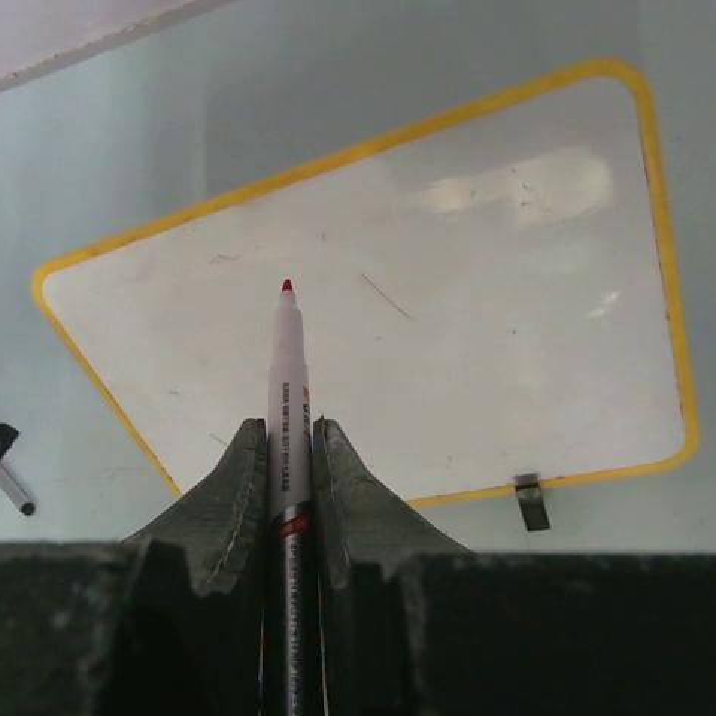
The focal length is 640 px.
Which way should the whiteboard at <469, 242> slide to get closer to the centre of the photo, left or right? left
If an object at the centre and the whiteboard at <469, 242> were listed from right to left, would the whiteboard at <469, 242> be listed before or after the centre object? before
